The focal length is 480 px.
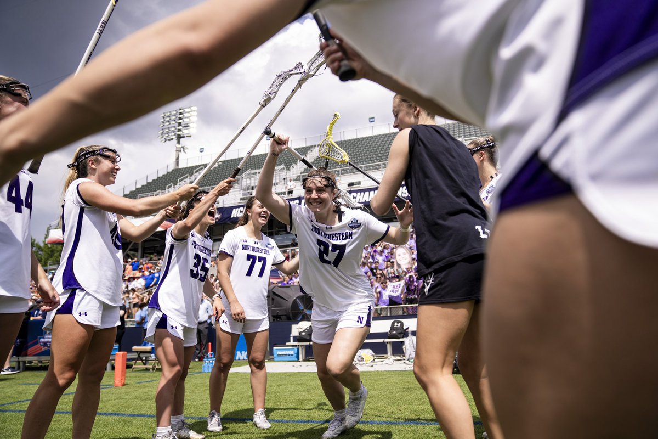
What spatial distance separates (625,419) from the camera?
577 mm

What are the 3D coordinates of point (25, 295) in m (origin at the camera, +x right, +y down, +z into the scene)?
(-2.08, 0.52, 3.30)

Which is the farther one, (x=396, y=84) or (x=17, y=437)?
(x=17, y=437)

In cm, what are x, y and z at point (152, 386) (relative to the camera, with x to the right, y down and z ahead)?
(-367, 345, 997)

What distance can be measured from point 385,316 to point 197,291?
968cm

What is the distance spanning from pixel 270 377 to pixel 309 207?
6.48 meters

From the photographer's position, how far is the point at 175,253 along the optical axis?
5.24 meters

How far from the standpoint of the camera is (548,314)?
0.60m

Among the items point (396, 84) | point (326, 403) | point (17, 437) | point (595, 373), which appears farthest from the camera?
point (326, 403)

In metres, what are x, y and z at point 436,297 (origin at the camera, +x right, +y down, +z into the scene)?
(0.59, 0.43, 2.65)

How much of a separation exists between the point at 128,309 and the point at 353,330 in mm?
19582

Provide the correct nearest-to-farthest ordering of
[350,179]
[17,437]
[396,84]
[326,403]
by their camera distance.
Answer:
[396,84], [17,437], [326,403], [350,179]

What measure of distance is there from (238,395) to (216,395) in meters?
2.68

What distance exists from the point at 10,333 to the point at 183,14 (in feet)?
10.9

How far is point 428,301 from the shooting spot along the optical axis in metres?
2.68

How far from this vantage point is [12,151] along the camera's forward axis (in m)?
0.71

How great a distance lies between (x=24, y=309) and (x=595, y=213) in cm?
373

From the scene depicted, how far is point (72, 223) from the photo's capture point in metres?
3.82

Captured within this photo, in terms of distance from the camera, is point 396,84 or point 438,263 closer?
point 396,84

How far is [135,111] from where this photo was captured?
0.72 meters

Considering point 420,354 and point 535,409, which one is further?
point 420,354

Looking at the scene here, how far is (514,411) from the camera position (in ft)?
2.11

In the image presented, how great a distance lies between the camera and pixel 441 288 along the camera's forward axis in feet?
8.68
